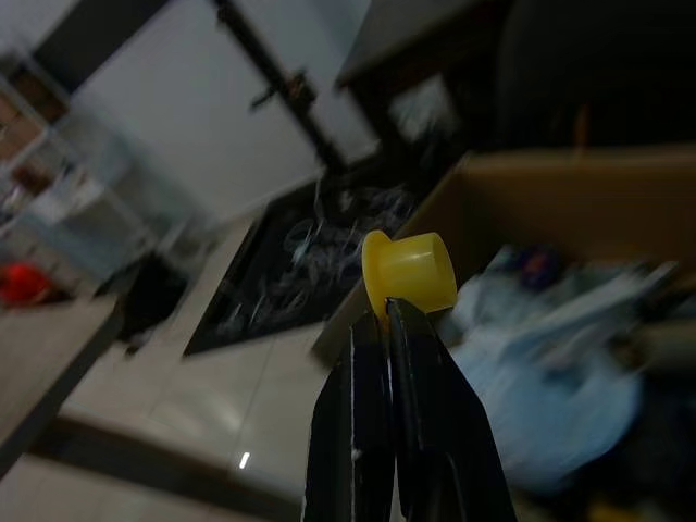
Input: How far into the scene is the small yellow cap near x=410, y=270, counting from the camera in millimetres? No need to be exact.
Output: 120 millimeters.
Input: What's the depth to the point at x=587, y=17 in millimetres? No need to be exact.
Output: 462 millimeters.
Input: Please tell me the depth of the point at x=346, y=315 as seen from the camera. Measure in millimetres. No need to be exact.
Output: 449 millimeters.
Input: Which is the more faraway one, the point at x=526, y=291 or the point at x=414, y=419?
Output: The point at x=526, y=291.
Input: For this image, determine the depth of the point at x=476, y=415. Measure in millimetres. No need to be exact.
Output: 76 millimeters.
